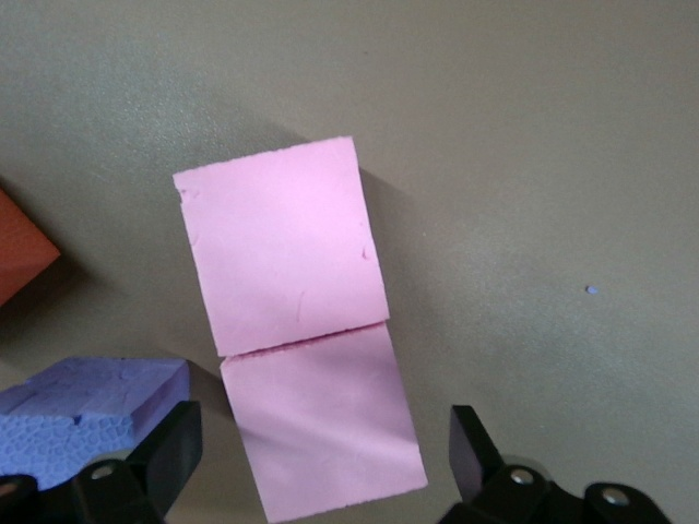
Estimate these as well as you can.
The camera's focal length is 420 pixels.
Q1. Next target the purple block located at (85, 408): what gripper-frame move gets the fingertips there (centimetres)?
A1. Left: 8.5 cm, then up: 1.2 cm, then back: 1.3 cm.

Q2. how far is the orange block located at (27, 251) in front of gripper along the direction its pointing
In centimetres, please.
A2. 2.0 cm.

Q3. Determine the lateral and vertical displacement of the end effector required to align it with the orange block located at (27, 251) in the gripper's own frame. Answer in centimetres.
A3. Left: 12.8 cm, then up: 6.7 cm.

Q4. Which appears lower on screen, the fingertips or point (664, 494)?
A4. Point (664, 494).

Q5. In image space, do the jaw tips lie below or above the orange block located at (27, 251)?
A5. Below.

